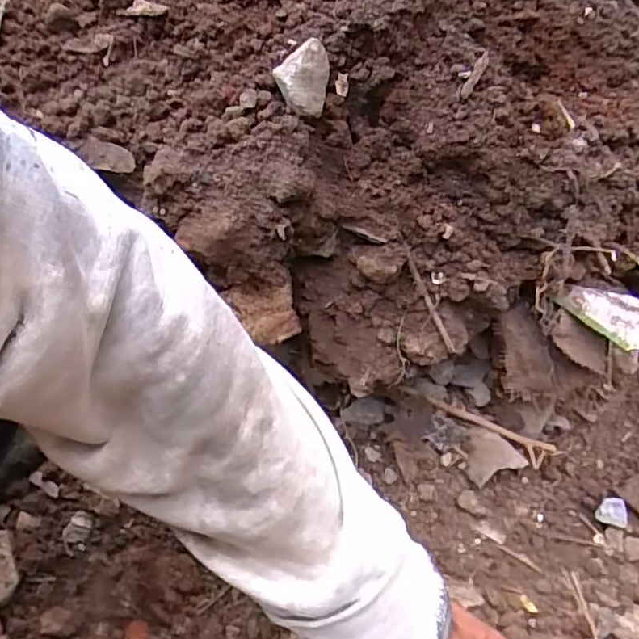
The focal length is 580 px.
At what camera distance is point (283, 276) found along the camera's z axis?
42.2cm

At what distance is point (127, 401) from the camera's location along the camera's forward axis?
0.30 m

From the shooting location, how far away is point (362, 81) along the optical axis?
40.1 cm

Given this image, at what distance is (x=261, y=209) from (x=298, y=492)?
18.0 centimetres

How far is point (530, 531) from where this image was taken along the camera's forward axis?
55.2cm

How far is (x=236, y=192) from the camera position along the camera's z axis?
384 millimetres

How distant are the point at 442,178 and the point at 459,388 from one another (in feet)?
0.74

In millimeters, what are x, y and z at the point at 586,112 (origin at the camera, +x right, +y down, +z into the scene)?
(214, -166, 462)

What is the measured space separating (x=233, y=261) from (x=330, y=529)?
6.98 inches

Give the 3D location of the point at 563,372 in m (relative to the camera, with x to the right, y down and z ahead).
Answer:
(0.206, 0.042, 0.518)

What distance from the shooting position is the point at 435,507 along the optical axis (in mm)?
554

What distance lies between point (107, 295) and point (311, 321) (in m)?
0.24

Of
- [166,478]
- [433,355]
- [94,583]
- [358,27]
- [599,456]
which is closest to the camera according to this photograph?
[166,478]

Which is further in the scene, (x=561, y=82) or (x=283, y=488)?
(x=561, y=82)

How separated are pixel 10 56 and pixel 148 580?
0.43 m

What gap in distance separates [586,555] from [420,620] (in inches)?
10.83

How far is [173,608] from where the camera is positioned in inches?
19.92

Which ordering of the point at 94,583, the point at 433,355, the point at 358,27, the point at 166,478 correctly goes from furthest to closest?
the point at 94,583 → the point at 433,355 → the point at 358,27 → the point at 166,478

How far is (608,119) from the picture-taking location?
1.540 feet

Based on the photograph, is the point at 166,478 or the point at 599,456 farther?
the point at 599,456

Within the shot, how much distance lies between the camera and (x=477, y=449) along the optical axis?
55.8 centimetres

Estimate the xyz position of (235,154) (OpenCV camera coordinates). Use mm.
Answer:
(-57, -113, 385)

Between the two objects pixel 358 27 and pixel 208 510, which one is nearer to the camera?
pixel 208 510
